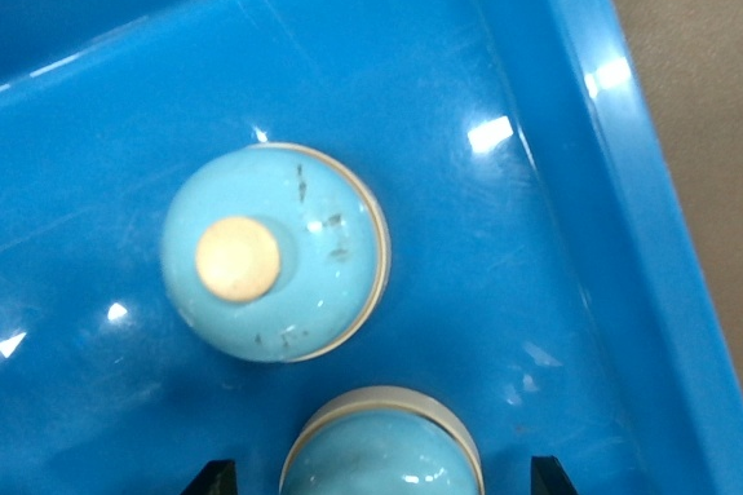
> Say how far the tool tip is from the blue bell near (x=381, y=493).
3.2 centimeters
